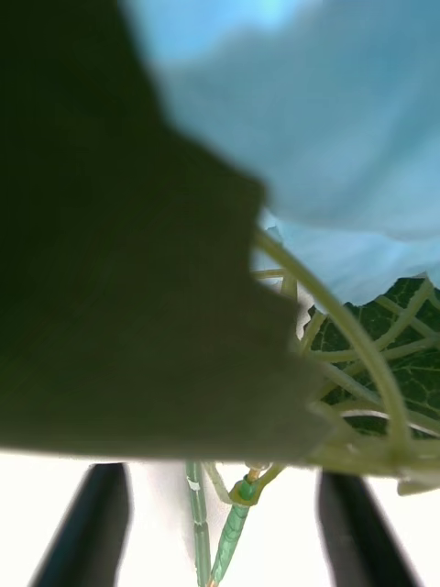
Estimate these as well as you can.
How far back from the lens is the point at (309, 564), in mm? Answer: Looks like 139 mm.
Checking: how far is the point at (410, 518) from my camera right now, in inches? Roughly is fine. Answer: The camera is 5 in from the point at (410, 518).
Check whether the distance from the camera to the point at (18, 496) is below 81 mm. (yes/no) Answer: No
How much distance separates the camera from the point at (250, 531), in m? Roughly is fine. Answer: Maybe 0.14 m.
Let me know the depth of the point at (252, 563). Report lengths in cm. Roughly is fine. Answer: The depth is 14 cm.
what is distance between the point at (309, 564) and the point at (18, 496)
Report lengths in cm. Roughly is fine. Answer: Straight line: 12 cm.
